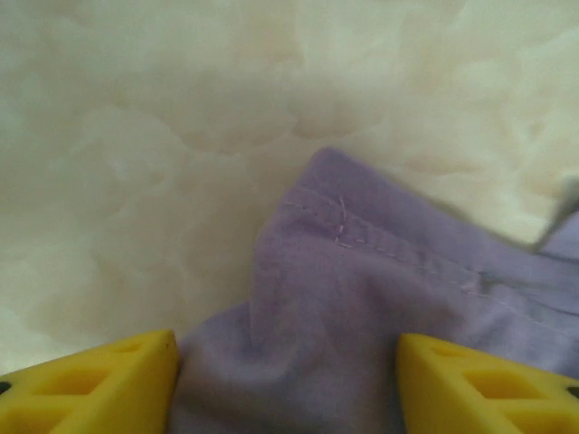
From the camera, how far is the surface at (514,68)?
0.111 m
Camera distance of the surface at (564,50)?
0.111 m
How much distance separates the camera from the surface at (524,325)?
0.102 m
What depth would a depth sensor at the camera report for the surface at (61,289)?
0.111 m
Looking at this photo, what's the depth of the surface at (517,311)?
0.103 m
How far is the surface at (514,68) to the surface at (61,289)?
0.158 m
For this image, determine the depth of the surface at (101,205).
0.110 m
